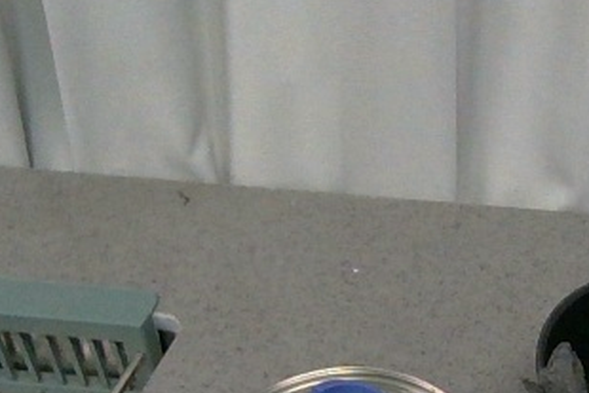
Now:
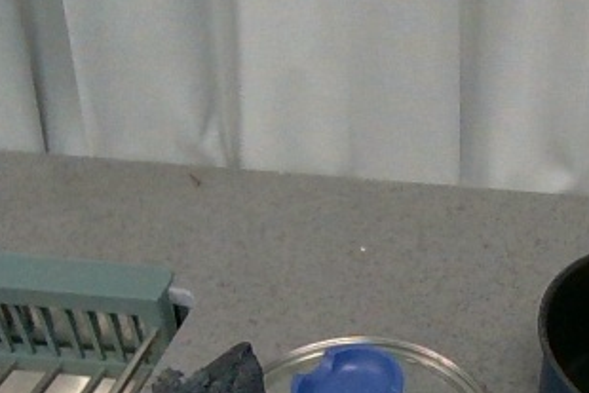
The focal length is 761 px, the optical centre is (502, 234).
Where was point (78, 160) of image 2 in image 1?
[63, 176]
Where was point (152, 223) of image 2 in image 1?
[138, 242]
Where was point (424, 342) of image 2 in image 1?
[418, 372]
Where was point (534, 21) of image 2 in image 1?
[533, 34]
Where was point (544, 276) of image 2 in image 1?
[543, 299]
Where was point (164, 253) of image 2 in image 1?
[149, 275]
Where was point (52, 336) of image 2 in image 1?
[32, 362]
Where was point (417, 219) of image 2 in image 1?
[411, 238]
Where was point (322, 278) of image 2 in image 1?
[312, 301]
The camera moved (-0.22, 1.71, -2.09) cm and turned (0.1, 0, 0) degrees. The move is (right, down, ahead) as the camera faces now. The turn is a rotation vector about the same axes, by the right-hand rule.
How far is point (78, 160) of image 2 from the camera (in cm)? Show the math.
Match in image 1: (63, 176)
Lens distortion: small
Corrected for the turn = (63, 176) rotated by (-0.1, 0, 0) degrees = (63, 177)
Parallax in y = 177 - 160 = 17 px
Pixels from centre = 177 - 234 = -57 px
Depth = (focal length · move down - pixels from centre · move ahead) / parallax = (761 · 1.71 - (-57) · (-2.09)) / 17 = (1301.31 - 119.13) / 17 = 1182.18 / 17 = 69.5 cm
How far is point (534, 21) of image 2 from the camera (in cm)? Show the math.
Match in image 1: (533, 34)
Lens distortion: small
Corrected for the turn = (533, 34) rotated by (-0.1, 0, 0) degrees = (533, 35)
Parallax in y = 35 - 21 = 14 px
Pixels from centre = 35 - 234 = -199 px
Depth = (focal length · move down - pixels from centre · move ahead) / parallax = (761 · 1.71 - (-199) · (-2.09)) / 14 = (1301.31 - 415.91) / 14 = 885.4 / 14 = 63.2 cm
